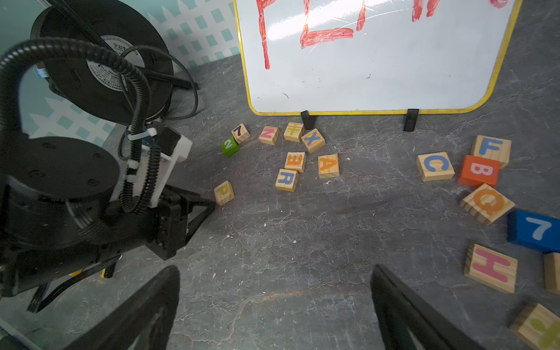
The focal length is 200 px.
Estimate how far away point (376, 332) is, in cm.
20.2
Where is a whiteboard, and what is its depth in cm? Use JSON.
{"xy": [388, 56], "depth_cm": 26.4}
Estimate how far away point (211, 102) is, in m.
0.52
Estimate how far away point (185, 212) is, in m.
0.26
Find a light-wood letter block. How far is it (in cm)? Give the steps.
Position in the image: (434, 164)
Endpoints: (433, 153), (437, 180)
Apparent size = sqrt((437 - 433)**2 + (180 - 153)**2) = 27 px
Real size ~ 3.2 cm
Distance = focal length * real size / apparent size = 200 * 3.2 / 27 = 23.7 cm
